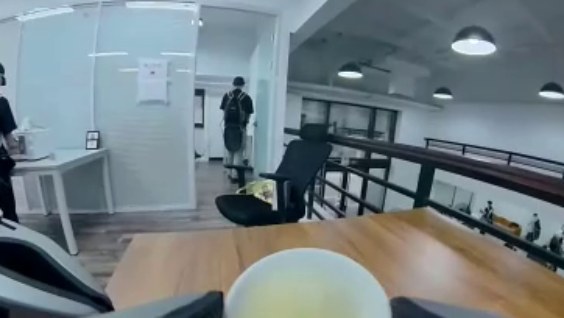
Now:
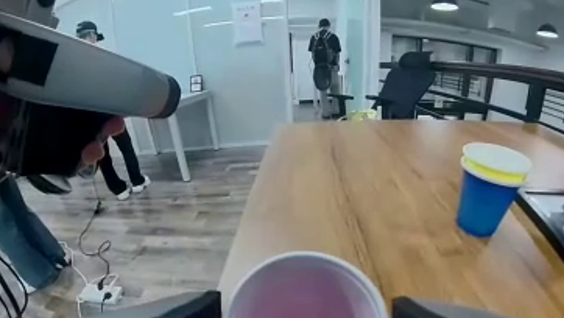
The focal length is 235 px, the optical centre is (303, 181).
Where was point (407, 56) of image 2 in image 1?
[308, 128]
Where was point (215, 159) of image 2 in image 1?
[108, 227]
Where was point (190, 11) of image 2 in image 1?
[101, 55]
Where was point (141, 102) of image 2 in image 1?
moved
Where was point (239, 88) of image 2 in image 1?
[138, 147]
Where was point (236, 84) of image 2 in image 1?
[135, 144]
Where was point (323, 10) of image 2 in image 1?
[236, 71]
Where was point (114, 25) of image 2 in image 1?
[18, 62]
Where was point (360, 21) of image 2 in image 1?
[268, 87]
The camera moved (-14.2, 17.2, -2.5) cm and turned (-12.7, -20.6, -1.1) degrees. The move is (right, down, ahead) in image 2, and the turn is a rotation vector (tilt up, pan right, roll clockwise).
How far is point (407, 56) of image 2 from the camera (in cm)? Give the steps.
Same point in image 1: (308, 128)
Lens distortion: too large to triangulate
Depth ≈ 171.3 cm
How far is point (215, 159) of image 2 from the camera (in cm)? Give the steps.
Same point in image 1: (108, 227)
Lens distortion: too large to triangulate
Depth ≈ 260.6 cm
